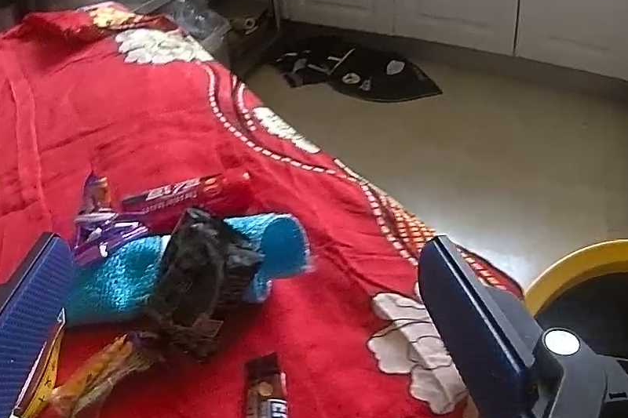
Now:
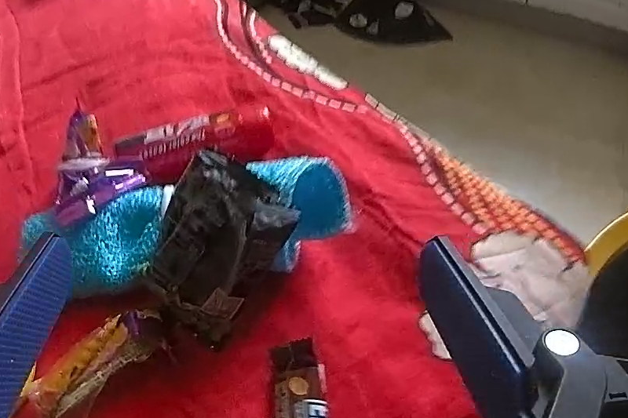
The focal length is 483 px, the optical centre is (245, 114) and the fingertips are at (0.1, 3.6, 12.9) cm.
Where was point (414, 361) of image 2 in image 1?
[362, 374]
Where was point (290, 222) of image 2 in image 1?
[256, 262]
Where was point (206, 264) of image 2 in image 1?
[193, 295]
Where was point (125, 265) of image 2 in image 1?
[130, 297]
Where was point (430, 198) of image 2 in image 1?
[384, 245]
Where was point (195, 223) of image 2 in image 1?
[185, 263]
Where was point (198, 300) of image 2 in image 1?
[187, 323]
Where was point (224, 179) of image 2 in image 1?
[208, 229]
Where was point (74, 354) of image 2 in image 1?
[89, 365]
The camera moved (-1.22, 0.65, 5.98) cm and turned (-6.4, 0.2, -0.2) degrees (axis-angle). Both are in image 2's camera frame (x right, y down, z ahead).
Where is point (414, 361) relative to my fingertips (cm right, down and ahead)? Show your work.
Match in image 1: (362, 374)
Lens distortion: too large to triangulate
Depth ≈ 17.8 cm
Right of the camera ≈ 7.2 cm
Down from the camera ≈ 10.6 cm
From the fingertips = (right, down, depth) - fingertips = (7.2, 10.6, 17.8) - (0.1, 3.6, 12.9) = (7.1, 7.0, 4.9) cm
Would closing now pinch that exact spot? no
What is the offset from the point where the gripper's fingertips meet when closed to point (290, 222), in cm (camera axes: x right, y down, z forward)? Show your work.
Match in image 1: (256, 262)
Lens distortion: small
With the camera's turn undone = (256, 262) rotated by (6.4, -0.2, 0.2) degrees = (254, 205)
Parallax in x = 254 - 290 = -36 px
Pixels from centre = 254 - 245 = 9 px
Depth = (focal length * move right - pixels from centre * move ahead) / parallax = (483 * (-1.22) - 9 * 5.98) / (-36) = (-589.26 - 53.82) / (-36) = -643.08 / (-36) = 17.9 cm
Right of the camera = (x - centre x) * depth / focal length = (290 - 245) * 17.9 / 483 = 1.7 cm
Down from the camera = (y - centre y) * depth / focal length = (222 - 114) * 17.9 / 483 = 4.0 cm
From the fingertips = (right, down, depth) - fingertips = (1.7, 4.0, 17.9) - (0.1, 3.6, 12.9) = (1.6, 0.4, 5.0) cm
Would closing now pinch that exact spot? no
